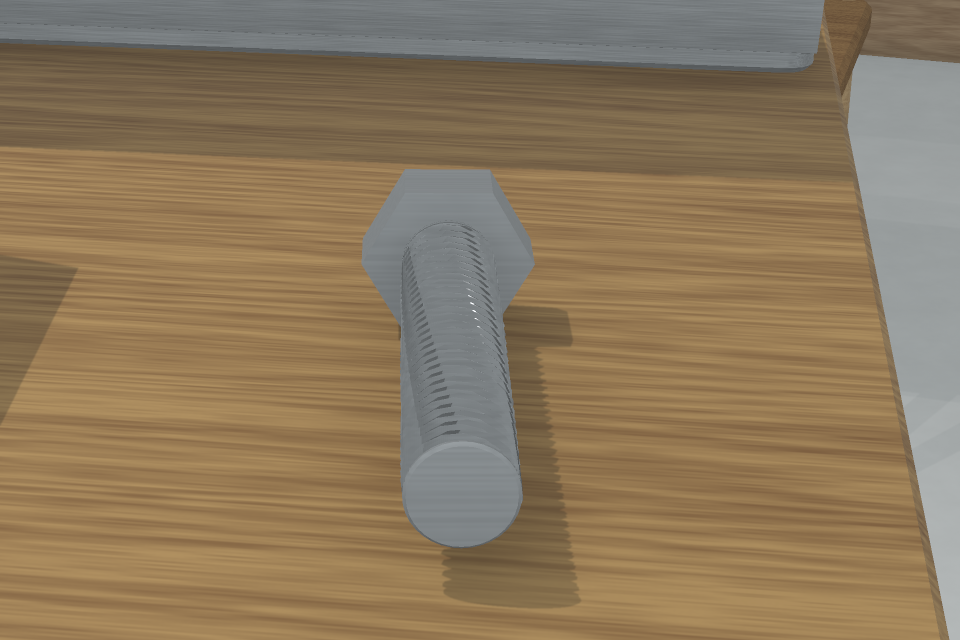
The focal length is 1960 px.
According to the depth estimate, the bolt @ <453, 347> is 344 millimetres from the camera.
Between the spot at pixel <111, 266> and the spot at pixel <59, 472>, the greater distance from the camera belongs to the spot at pixel <111, 266>.
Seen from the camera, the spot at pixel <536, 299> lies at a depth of 431 millimetres.
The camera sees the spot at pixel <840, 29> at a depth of 1970 millimetres.
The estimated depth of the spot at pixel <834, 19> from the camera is 2008 millimetres.
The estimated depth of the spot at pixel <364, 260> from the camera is 406 millimetres.
